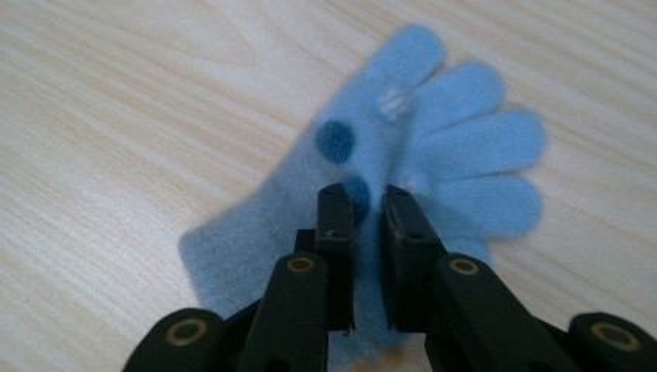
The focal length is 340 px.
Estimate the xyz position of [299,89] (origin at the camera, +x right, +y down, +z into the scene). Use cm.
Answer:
(-1.0, -3.5, 12.2)

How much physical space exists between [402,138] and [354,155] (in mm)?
14

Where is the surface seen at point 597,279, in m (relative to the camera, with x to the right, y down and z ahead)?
(0.087, 0.031, 0.108)

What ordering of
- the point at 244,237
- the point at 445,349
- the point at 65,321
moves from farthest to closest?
the point at 65,321, the point at 244,237, the point at 445,349

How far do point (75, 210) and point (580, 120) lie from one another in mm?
181

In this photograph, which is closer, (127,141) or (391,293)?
(391,293)

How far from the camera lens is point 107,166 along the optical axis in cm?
12.2

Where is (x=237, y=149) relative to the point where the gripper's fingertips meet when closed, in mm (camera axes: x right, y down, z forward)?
(-41, -19, 8)

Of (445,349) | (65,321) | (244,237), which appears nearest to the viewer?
(445,349)

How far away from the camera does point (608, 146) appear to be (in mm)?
114

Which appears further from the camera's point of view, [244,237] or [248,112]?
[248,112]

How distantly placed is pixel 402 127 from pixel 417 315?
0.050m

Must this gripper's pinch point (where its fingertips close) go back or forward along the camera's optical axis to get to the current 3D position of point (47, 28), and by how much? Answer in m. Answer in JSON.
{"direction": "forward", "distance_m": 0.019}

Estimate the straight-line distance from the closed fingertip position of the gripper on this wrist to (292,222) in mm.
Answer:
26

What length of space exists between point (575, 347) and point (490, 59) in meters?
0.099

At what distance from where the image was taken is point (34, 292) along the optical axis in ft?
0.384

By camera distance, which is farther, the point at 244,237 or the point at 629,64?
the point at 629,64

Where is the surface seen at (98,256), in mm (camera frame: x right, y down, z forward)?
(-81, 25, 118)

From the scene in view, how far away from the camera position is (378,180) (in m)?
0.095

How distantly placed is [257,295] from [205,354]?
0.140 feet

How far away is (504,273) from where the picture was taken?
0.361 ft

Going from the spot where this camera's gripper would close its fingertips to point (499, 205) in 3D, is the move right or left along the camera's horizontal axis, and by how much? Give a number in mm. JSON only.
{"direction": "right", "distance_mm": 46}

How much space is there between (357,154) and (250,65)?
0.192 feet

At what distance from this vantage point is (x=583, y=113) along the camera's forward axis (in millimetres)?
116

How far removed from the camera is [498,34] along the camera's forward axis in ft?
0.397

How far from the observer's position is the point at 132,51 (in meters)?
0.128

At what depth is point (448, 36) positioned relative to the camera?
0.400 feet
